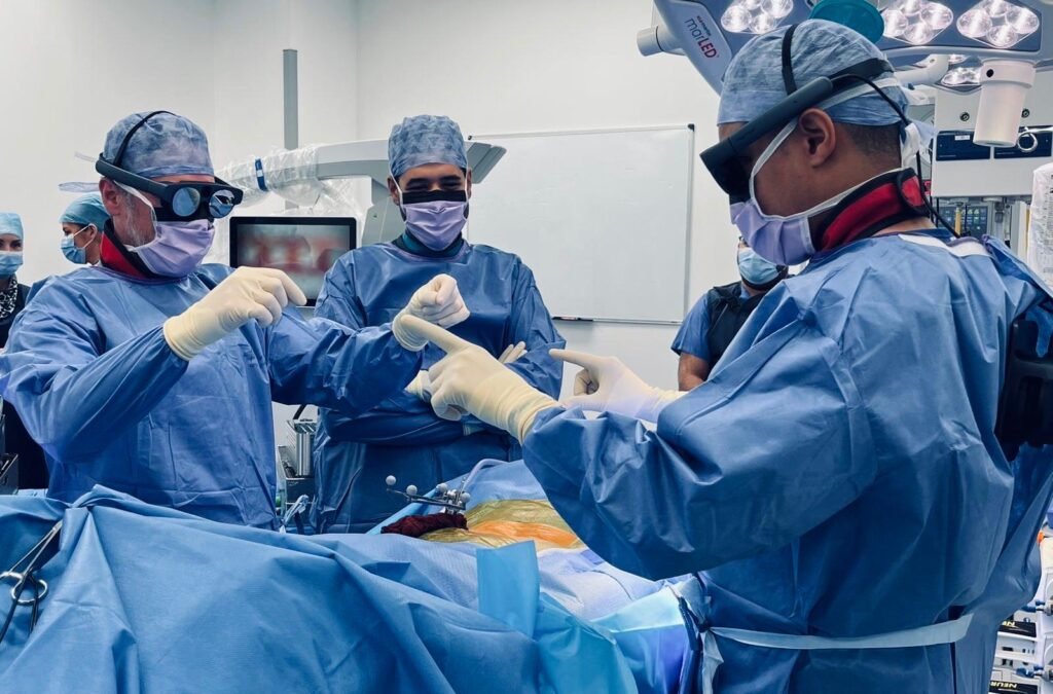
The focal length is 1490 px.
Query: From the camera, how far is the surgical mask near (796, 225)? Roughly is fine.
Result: 2.0 meters, roughly.
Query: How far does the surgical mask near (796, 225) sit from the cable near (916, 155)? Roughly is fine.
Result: Roughly 0.2 meters.
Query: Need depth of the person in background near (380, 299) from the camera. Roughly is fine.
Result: The depth is 3.5 meters.
